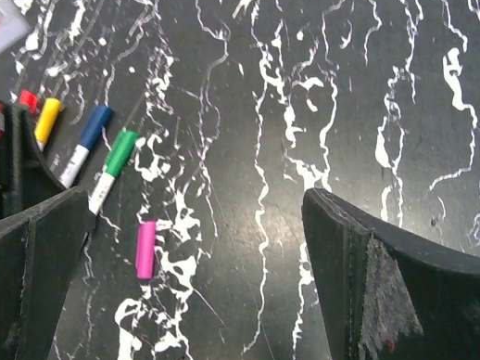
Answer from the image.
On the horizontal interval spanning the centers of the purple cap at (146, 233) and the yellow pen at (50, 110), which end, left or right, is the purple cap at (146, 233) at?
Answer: right
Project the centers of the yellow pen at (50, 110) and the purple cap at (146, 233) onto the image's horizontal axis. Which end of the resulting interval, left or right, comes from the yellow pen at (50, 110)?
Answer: left
